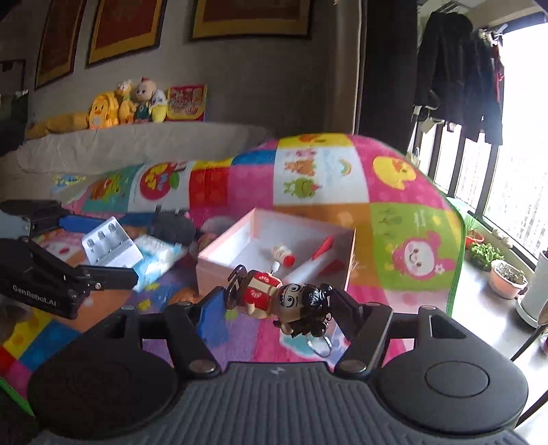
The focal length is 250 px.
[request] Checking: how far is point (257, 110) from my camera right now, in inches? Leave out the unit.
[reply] 49.5
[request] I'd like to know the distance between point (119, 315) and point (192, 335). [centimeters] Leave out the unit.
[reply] 3.3
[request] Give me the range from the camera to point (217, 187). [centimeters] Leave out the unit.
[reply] 56.4
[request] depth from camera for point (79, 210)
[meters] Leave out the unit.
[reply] 0.621
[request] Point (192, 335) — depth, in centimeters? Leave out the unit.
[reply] 7.1
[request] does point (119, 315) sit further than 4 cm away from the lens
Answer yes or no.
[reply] yes
